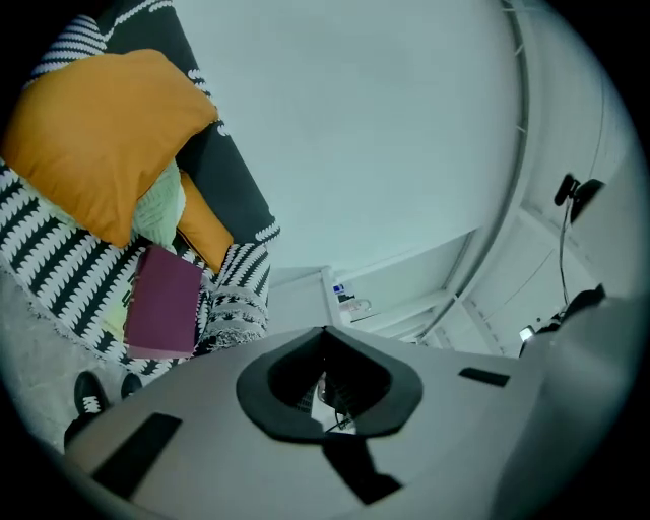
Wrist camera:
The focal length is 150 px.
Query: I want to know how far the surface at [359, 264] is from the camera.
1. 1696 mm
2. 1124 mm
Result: 2
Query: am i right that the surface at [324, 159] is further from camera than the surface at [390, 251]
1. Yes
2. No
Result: 2
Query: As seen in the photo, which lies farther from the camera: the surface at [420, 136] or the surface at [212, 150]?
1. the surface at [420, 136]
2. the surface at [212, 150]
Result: 1
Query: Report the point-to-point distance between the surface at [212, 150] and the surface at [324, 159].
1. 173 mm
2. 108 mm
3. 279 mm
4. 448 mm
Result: 4
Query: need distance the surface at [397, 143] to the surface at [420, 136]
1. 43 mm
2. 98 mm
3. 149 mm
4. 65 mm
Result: 3
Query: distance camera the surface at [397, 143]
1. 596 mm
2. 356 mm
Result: 1
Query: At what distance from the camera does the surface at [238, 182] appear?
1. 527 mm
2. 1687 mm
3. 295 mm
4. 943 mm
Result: 1
